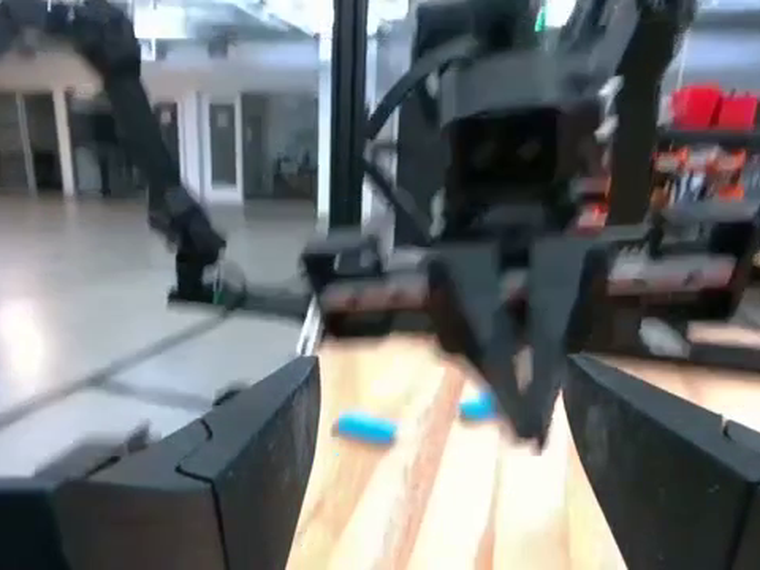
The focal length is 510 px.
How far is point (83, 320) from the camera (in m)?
2.992
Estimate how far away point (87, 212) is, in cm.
530.1
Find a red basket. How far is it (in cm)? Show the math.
Pixel: (694, 100)
Opposite edges: (696, 86), (696, 129)
Apparent span = 129 − 86 = 43 px
Actual span ≈ 15.9 cm
Depth = focal length × actual span ÷ apparent span = 510 × 15.9 ÷ 43 = 188.6 cm
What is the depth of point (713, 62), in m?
3.968
